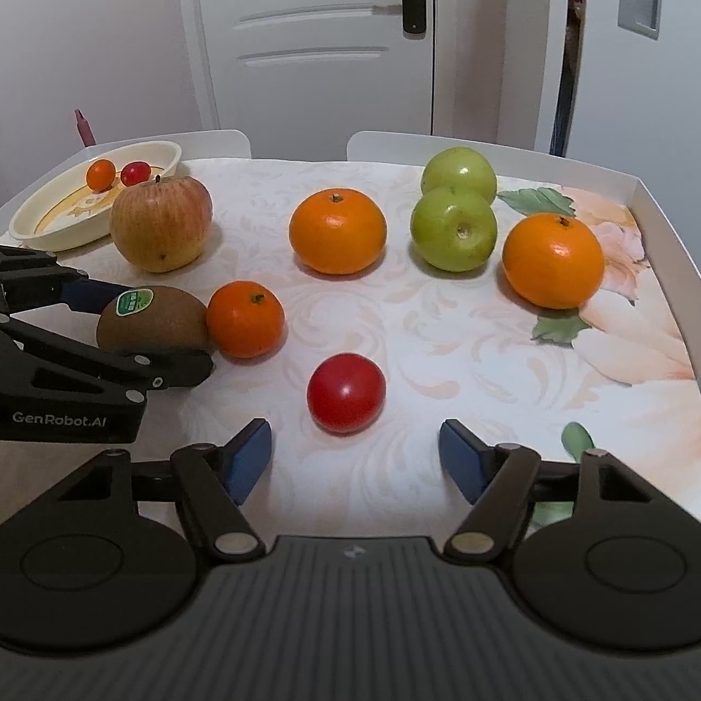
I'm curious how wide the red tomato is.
approx. 3.2 cm

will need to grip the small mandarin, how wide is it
approx. 3.9 cm

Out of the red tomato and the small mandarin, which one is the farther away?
the small mandarin

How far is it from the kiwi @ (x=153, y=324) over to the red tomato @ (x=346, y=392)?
approx. 9.8 cm

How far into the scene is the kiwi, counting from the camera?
approx. 17.5 cm

